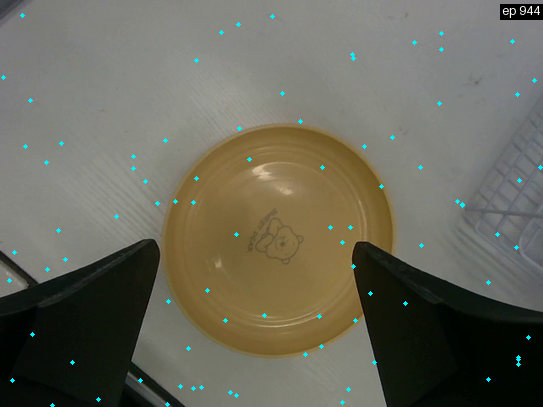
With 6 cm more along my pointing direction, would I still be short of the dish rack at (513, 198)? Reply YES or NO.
YES.
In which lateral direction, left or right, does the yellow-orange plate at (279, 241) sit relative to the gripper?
From what I can see, right.
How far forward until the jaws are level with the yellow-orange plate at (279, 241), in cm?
It's 8.4 cm.
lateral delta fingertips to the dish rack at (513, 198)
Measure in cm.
Just about 25.6 cm to the right.
